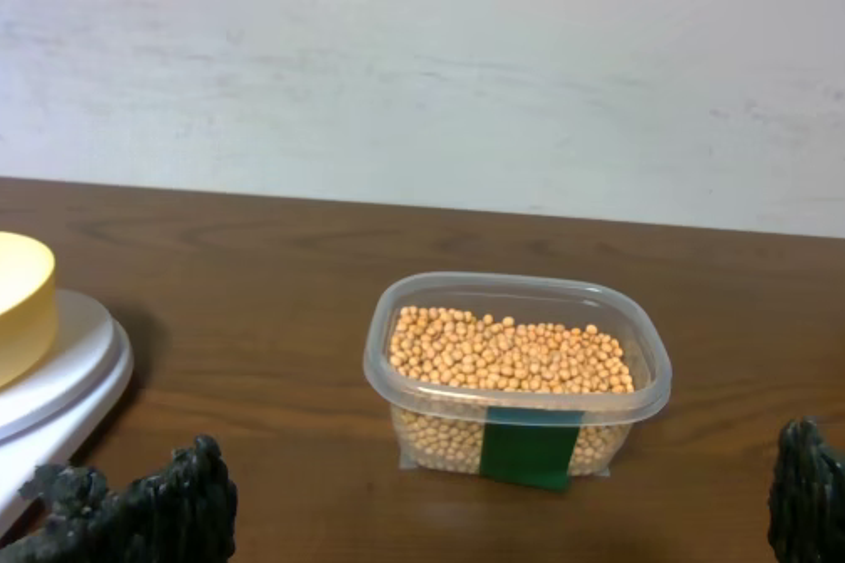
Tell me the sideways distance I'd have to cover to line up with the green label at (525, 453). In centimeters, please. -> Right 1.8 cm.
How far must I translate sideways so my jaws align with the white scale at (27, 426)? In centimeters, please. -> Left 22.9 cm.
From fingertips to the yellow scoop at (9, 319), what's the distance? In centimeters, please. -> 28.2 cm.
Distance from the jaw tips to the white scale at (27, 426) along the approach axis? In centimeters, please. -> 14.2 cm.
Tell me the along-axis distance from the gripper's tips to the green label at (525, 453). In centimeters, please. -> 15.0 cm.
